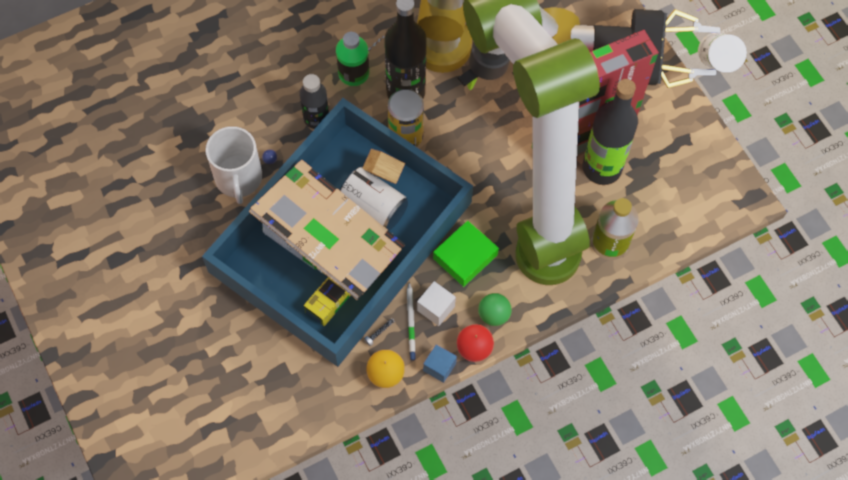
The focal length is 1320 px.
Operator: Tell me the distance between the camera and the bottle @ <614, 229>. Answer in feet.
Robot: Approx. 7.5 feet.
Operator: I'd like the distance from the camera to point <802, 32>. Answer in feet.
Robot: Approx. 11.7 feet.
Operator: Depth to the cube @ <439, 363>, please. Answer in feet.
Robot: Approx. 7.5 feet.
Operator: Please report the distance between the lens and point <473, 4>. Answer in feet.
Robot: Approx. 6.8 feet.
Operator: Depth comparison between point <335, 270> and point <803, 387>: which is farther?
Robot: Point <803, 387>.
